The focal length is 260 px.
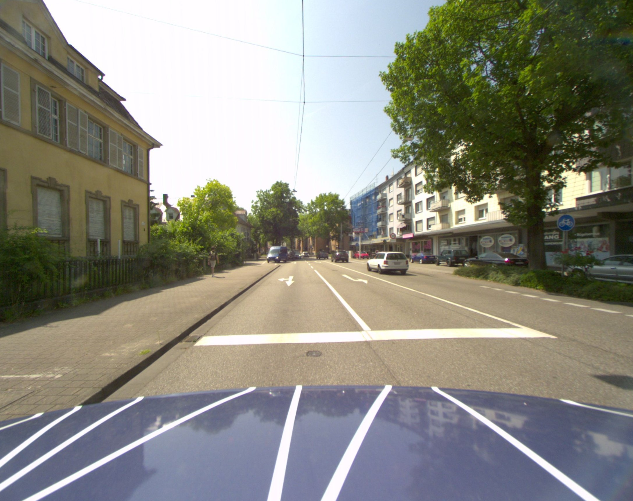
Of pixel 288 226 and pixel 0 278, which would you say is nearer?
pixel 0 278

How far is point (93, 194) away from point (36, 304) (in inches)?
330

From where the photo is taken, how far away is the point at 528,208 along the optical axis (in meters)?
11.4

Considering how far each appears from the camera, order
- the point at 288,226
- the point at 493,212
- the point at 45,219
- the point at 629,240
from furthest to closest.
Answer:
1. the point at 288,226
2. the point at 493,212
3. the point at 629,240
4. the point at 45,219

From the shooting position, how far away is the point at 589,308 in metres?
8.73

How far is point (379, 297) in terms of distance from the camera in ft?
32.6

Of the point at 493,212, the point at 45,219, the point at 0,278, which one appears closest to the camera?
the point at 0,278

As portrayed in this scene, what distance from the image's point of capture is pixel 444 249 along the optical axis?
111 ft

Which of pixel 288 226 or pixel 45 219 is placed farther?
pixel 288 226

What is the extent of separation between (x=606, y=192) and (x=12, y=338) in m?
23.8

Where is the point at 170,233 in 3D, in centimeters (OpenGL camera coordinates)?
(-1053, 125, -1830)

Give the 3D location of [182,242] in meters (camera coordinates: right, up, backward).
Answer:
(-9.45, 0.52, -17.91)

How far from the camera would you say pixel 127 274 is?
399 inches

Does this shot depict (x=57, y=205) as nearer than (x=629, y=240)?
Yes

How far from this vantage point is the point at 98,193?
1241 cm

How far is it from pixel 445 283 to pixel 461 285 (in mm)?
1173

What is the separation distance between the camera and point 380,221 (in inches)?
2321

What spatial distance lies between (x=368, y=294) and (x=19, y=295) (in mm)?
10392

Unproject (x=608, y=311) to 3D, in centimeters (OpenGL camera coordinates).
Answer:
(847, -179, -829)

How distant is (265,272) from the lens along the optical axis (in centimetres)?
2078

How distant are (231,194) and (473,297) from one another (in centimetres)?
3316

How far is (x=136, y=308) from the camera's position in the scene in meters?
7.44

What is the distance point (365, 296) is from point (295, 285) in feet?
13.0
